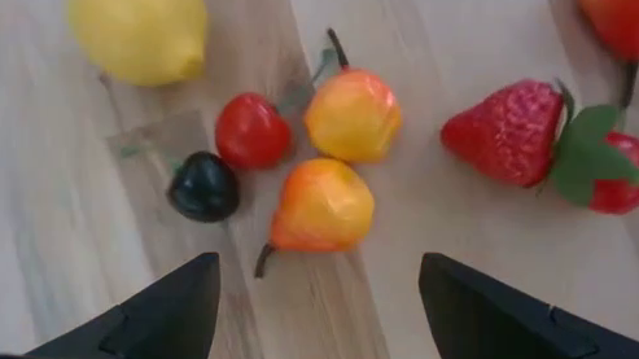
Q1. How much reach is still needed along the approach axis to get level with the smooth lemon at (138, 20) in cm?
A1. 4.0 centimeters

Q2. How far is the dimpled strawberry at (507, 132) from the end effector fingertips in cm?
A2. 6.8 centimeters

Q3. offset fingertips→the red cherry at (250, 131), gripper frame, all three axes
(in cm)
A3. left: 2.3 centimeters; up: 2.9 centimeters; forward: 4.0 centimeters

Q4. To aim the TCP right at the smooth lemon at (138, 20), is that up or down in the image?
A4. up

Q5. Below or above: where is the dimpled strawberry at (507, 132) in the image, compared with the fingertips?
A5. above

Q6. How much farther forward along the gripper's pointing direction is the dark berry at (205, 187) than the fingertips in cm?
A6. 3.6 centimeters

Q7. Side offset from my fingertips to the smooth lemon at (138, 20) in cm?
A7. left: 5.6 centimeters

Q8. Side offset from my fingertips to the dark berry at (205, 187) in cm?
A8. left: 3.8 centimeters

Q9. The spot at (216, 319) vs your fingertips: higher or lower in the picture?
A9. lower

